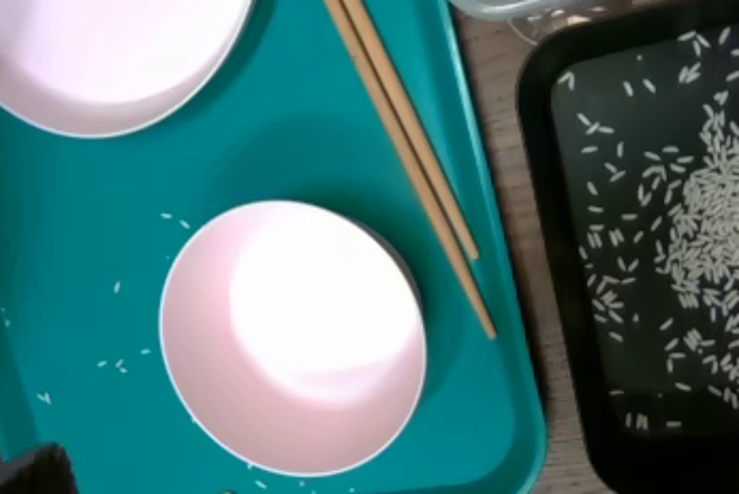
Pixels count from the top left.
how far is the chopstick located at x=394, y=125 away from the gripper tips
22.6 centimetres, roughly.

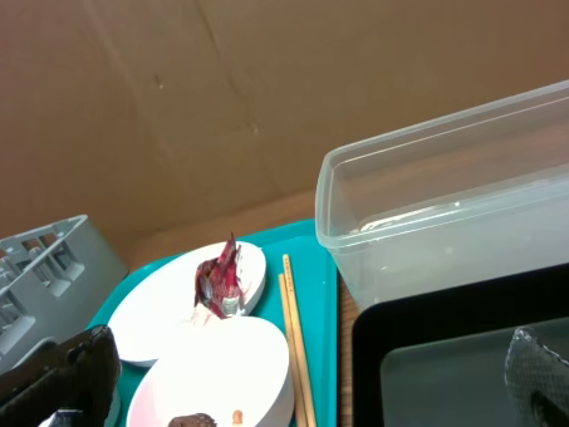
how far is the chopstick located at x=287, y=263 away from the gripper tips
37.1 centimetres, roughly.

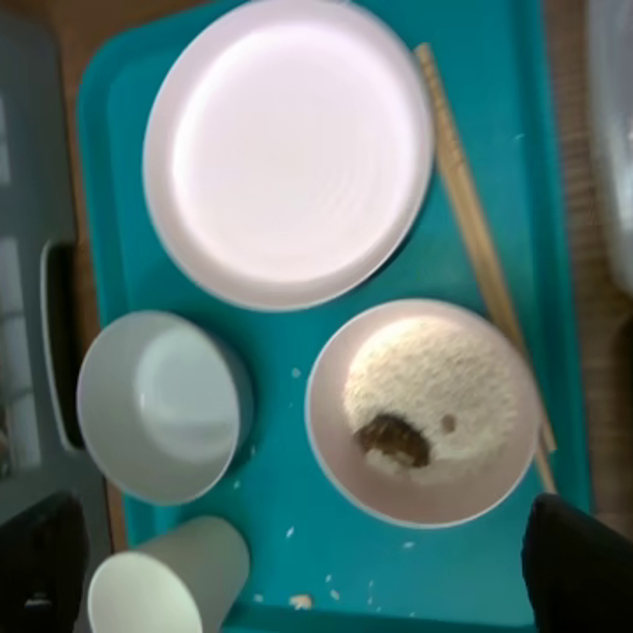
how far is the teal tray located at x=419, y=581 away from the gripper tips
29.2 centimetres, roughly.

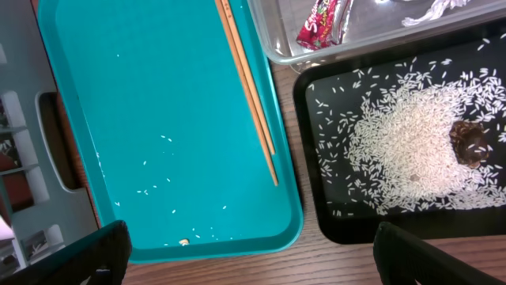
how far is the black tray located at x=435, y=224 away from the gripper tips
26.5 centimetres, roughly.

